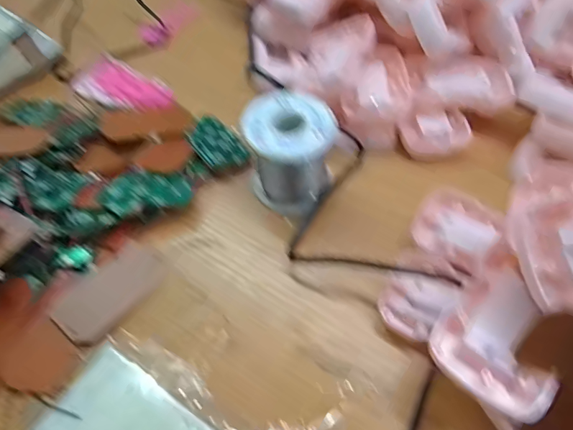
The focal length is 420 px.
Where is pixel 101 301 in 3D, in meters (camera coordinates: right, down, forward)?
(-0.120, 0.057, 0.275)

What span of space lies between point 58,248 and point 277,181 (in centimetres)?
16.0

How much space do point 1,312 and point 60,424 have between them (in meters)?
0.084

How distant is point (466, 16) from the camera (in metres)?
0.369

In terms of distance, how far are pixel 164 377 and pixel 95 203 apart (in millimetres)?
139

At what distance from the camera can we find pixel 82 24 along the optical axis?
49.1 centimetres

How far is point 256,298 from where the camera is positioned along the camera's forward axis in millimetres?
277

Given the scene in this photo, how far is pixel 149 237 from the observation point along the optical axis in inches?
11.87

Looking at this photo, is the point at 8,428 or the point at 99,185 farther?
the point at 99,185

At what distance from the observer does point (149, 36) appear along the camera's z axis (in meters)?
0.457

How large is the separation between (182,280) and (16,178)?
15.1 centimetres

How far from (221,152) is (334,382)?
0.199 m

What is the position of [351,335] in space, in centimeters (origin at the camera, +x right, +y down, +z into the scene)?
(4.2, 7.7, 26.4)

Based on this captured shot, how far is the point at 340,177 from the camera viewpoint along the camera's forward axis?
328 millimetres

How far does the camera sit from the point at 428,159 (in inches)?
13.06

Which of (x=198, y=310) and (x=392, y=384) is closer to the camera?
(x=392, y=384)

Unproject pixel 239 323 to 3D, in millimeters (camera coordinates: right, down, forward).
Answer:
(-30, 70, 268)

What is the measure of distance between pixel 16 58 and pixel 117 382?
1.071ft

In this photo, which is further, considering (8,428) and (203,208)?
(203,208)

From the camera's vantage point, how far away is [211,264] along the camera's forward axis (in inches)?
11.43

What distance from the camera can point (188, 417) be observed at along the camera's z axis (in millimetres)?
235
